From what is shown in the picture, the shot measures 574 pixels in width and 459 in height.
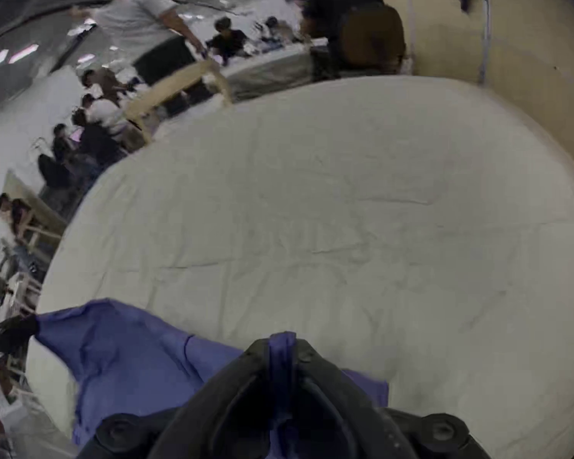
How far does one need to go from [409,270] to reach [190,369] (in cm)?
31.4

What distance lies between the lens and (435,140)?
1.301 ft

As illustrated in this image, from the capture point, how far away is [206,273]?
33.3cm

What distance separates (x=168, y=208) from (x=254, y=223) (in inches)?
10.36

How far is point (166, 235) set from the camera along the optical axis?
423 millimetres

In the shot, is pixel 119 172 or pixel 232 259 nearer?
pixel 232 259

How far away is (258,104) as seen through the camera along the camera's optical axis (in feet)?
2.476

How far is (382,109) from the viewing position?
0.523m

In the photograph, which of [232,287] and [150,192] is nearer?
[232,287]

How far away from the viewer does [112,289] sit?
0.376m

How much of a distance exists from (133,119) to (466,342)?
1.481 meters

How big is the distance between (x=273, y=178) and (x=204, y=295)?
258 millimetres

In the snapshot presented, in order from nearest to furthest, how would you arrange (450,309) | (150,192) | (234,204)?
(450,309)
(234,204)
(150,192)

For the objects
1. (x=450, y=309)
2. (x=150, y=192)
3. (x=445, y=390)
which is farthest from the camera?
(x=150, y=192)

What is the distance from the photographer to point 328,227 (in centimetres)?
32.7

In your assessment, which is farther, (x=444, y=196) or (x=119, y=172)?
(x=119, y=172)

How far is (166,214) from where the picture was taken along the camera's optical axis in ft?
1.539

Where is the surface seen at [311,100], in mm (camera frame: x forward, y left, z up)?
(654, -81, 436)

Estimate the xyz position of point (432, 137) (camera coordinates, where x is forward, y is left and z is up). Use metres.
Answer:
(0.405, -0.333, 0.219)

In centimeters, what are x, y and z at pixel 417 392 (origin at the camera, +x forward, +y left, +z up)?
(16.3, -14.4, -17.3)

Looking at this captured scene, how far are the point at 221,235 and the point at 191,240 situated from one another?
6.8 centimetres

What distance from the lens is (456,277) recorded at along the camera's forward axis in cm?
22.5

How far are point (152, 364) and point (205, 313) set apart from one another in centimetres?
12.0
